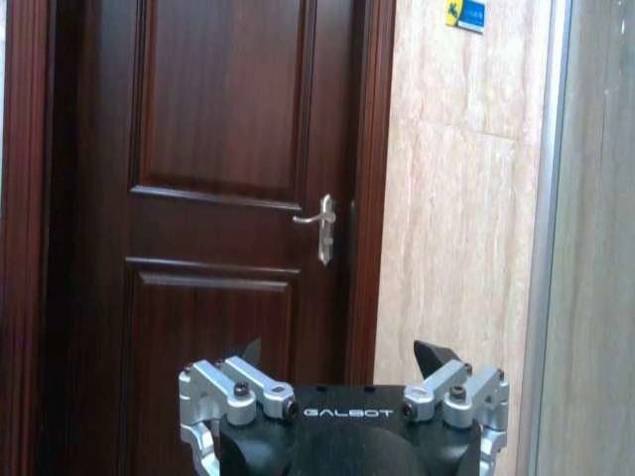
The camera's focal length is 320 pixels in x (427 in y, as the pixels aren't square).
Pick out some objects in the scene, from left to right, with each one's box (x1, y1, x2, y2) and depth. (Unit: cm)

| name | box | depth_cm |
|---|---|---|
| brown wooden door | [61, 0, 356, 475] | 84.5 |
| silver door handle | [293, 194, 336, 266] | 88.6 |

